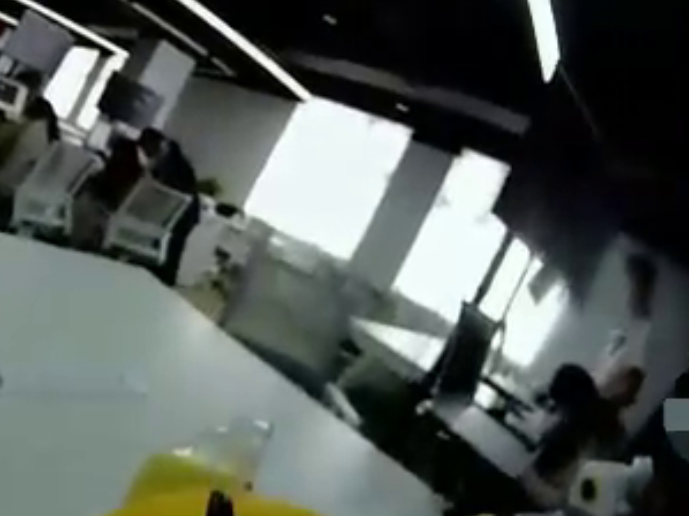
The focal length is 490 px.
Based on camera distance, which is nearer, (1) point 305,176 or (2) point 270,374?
(2) point 270,374

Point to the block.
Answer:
(208, 466)

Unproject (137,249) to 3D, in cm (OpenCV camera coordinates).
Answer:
(-142.6, -5.7, 316.7)

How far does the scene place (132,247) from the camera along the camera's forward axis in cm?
313.4

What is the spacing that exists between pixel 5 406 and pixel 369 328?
2202 mm

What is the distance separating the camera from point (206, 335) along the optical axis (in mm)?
1065

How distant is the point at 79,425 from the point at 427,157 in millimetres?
5212

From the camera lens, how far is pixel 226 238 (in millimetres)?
4881

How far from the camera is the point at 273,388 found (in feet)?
3.185

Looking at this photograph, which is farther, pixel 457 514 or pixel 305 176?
pixel 305 176

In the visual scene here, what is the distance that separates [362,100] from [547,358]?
349.3cm

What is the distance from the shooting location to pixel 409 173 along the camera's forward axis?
5.408 meters

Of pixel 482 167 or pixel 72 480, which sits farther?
pixel 482 167

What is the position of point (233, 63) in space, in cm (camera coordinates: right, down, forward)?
(-138.0, -262.3, 607.7)

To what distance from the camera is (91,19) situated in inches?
219.81

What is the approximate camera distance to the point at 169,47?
229.90 inches

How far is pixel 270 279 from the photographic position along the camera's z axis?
1.788 m

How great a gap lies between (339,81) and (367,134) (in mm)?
714
